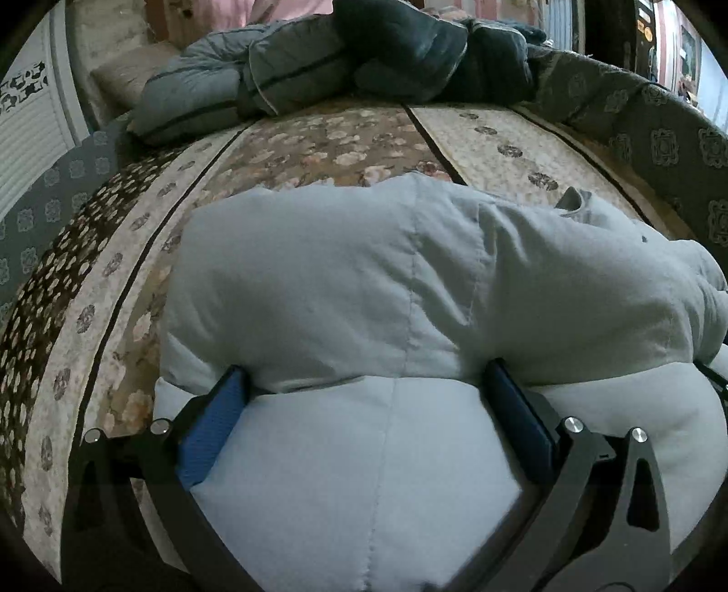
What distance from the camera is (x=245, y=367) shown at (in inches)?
4.20

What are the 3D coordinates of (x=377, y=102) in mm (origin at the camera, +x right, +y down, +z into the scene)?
(35, -477, 596)

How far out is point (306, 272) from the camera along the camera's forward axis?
10.5 cm

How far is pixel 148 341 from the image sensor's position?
0.205 meters

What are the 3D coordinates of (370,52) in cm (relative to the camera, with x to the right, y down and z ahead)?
(1.6, -60.9, 52.5)

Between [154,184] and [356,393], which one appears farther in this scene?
[154,184]

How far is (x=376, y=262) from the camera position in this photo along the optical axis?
0.105 meters

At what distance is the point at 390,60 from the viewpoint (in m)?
0.517

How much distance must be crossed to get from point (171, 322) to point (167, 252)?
9.81 inches

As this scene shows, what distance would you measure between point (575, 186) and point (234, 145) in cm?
65.6

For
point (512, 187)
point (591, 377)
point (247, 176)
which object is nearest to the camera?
point (591, 377)

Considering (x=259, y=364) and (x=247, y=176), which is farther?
(x=247, y=176)

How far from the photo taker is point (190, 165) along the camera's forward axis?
1.608 feet

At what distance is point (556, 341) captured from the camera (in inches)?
3.82

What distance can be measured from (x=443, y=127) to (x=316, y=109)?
0.357m

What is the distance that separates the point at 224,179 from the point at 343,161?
8.01 inches

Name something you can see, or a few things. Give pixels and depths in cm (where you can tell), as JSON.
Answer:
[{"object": "bed cover", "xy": [319, 146], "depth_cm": 41.4}, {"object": "white panel", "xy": [27, 137]}, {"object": "large pale grey-white padded jacket", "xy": [364, 283], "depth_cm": 10.5}]

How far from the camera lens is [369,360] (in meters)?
0.102
